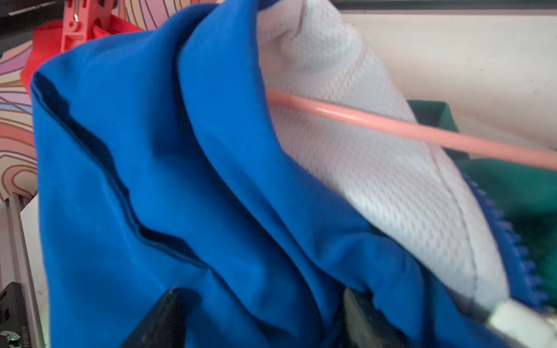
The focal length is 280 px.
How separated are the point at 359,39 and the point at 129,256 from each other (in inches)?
4.28

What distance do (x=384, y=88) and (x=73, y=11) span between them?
14.7 centimetres

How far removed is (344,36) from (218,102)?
0.045 meters

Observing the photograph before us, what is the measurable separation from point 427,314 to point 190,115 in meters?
0.088

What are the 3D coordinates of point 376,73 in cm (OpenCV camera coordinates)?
(3.1, -3.0, 8.8)

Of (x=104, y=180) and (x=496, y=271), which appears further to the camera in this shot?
(x=104, y=180)

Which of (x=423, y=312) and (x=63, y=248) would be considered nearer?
(x=423, y=312)

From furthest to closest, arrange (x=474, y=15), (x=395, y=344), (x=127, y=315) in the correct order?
(x=474, y=15)
(x=127, y=315)
(x=395, y=344)

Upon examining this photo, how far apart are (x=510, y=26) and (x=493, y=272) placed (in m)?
0.309

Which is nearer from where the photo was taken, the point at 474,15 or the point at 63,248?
the point at 63,248

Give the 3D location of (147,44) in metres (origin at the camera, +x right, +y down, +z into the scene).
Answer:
(-0.047, -0.043, 0.093)

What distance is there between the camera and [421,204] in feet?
0.259

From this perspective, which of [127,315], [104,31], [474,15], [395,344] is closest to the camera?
[395,344]

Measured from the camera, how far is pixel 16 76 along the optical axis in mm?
436

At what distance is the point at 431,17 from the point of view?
31.8 cm

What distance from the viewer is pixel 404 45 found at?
1.038ft

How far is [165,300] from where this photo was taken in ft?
0.290

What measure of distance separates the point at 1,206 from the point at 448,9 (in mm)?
760

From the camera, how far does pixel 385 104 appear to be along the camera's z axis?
87 millimetres

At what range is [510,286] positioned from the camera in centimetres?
8.2

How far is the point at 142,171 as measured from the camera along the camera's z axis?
0.095 metres

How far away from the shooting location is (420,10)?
32.4 centimetres

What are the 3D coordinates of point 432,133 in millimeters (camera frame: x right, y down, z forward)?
(45, -11, 83)
